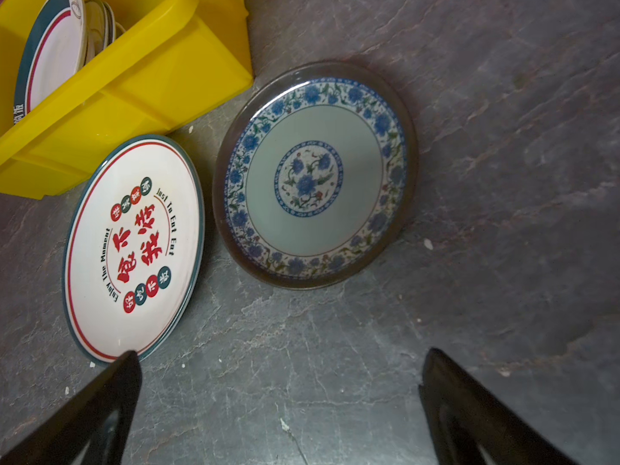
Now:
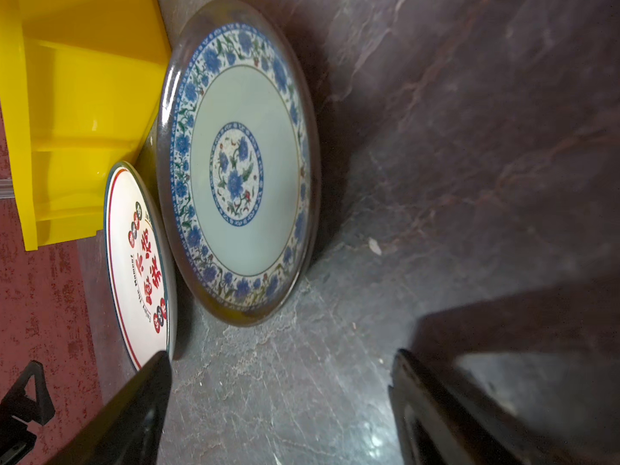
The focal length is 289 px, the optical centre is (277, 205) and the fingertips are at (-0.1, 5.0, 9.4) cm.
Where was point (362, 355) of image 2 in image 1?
[403, 317]
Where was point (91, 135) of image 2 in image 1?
[145, 100]
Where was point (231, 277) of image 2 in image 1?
[281, 256]
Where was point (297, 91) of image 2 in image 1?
[402, 137]
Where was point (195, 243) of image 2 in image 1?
[240, 224]
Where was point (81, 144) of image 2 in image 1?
[135, 104]
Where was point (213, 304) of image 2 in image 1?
[264, 274]
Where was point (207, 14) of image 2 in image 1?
[332, 66]
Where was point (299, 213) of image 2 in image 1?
[376, 213]
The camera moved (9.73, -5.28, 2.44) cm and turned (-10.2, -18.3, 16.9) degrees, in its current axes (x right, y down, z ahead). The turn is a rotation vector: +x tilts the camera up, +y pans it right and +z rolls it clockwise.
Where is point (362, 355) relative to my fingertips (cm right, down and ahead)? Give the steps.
Same point in image 1: (403, 317)
Lens distortion: small
Without the rotation = (403, 317) rotated by (10.2, 18.3, -16.9) degrees = (553, 217)
Disparity in x = 553 − 362 = 191 px
Pixels from centre = 553 − 277 = 276 px
Depth = (focal length × move right − pixels from centre × move ahead) / disparity = (289 × 9.73 − 276 × 2.44) / 191 = (2811.97 − 673.44) / 191 = 2138.53 / 191 = 11.2 cm
Right of the camera ≈ 3.3 cm
Down from the camera ≈ 5.4 cm
From the fingertips = (right, down, depth) − fingertips = (3.3, 5.4, 11.2) − (-0.1, 5.0, 9.4) = (3.4, 0.4, 1.8) cm
Between the fingers? maybe
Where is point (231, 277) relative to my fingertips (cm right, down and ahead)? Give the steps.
Same point in image 1: (281, 256)
Lens distortion: small
Without the rotation = (281, 256) rotated by (10.2, 18.3, -16.9) degrees = (383, 188)
Disparity in x = 383 − 231 = 152 px
Pixels from centre = 383 − 277 = 106 px
Depth = (focal length × move right − pixels from centre × move ahead) / disparity = (289 × 9.73 − 106 × 2.44) / 152 = (2811.97 − 258.64) / 152 = 2553.33 / 152 = 16.8 cm
Right of the camera ≈ -2.6 cm
Down from the camera ≈ 3.9 cm
From the fingertips = (right, down, depth) − fingertips = (-2.6, 3.9, 16.8) − (-0.1, 5.0, 9.4) = (-2.5, -1.1, 7.4) cm
Between the fingers? no
